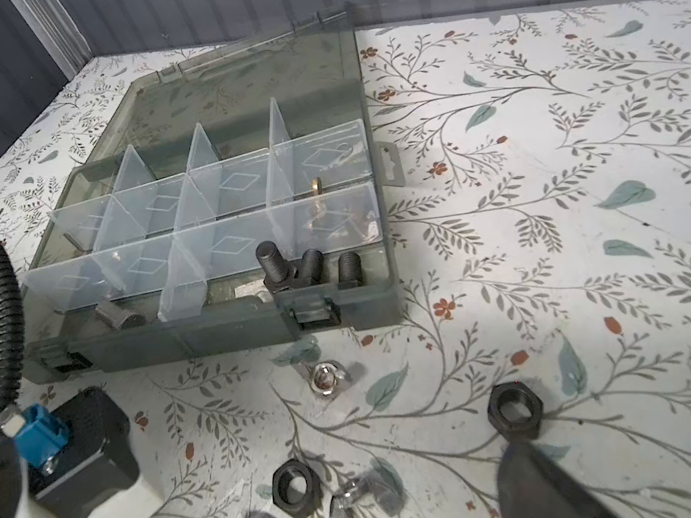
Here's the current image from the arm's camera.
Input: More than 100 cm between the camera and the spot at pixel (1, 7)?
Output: No.
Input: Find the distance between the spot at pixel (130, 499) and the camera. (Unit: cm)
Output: 16.9 cm.
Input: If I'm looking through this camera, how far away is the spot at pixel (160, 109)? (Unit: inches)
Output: 21.7 in.
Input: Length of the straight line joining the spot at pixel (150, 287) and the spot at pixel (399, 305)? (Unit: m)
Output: 0.200 m.
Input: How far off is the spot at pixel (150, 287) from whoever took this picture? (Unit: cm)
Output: 37.2 cm.
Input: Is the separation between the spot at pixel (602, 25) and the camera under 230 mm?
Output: No.
